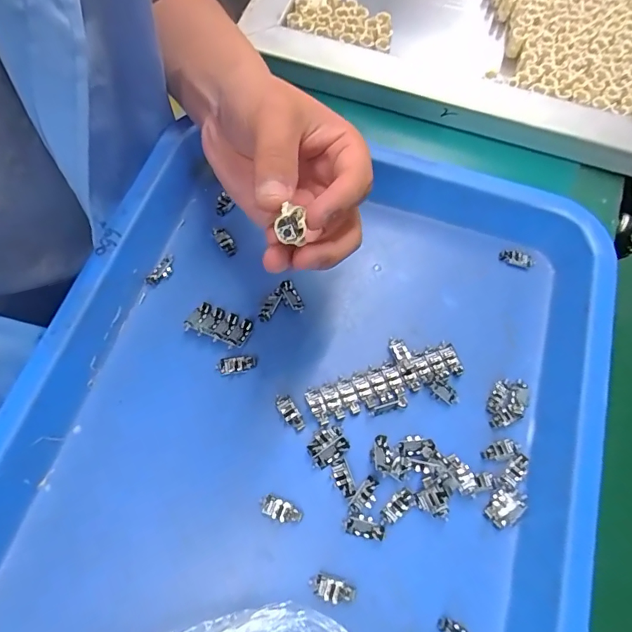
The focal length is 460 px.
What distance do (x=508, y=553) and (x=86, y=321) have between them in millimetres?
303

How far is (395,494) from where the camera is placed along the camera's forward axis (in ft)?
0.931

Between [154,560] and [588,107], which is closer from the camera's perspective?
[154,560]

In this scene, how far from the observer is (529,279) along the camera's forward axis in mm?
355

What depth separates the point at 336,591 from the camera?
0.857 ft

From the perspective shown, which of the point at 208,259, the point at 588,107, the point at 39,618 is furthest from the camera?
the point at 588,107

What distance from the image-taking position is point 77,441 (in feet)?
0.967

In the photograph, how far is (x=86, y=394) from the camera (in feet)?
0.993

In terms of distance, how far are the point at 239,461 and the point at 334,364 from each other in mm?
87

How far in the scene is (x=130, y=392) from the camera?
30.9 centimetres

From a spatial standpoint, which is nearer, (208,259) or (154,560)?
(154,560)

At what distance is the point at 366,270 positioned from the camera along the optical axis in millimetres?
348

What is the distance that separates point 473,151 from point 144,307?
1.001 feet

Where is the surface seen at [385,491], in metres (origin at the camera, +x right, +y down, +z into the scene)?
(0.043, 0.109, 0.283)

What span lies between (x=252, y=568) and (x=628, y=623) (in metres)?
0.227

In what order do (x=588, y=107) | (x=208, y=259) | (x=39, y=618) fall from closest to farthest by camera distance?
(x=39, y=618)
(x=208, y=259)
(x=588, y=107)

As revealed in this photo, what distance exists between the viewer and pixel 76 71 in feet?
0.695

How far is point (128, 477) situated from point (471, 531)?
21.7cm

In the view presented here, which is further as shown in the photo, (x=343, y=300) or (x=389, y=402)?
(x=343, y=300)

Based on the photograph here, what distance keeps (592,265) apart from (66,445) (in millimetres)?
374

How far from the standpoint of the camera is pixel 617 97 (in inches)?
15.71

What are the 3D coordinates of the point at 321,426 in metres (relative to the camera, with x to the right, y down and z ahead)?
(0.003, 0.071, 0.293)

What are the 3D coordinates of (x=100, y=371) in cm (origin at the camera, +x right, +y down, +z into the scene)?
(-14.6, 3.7, 30.9)
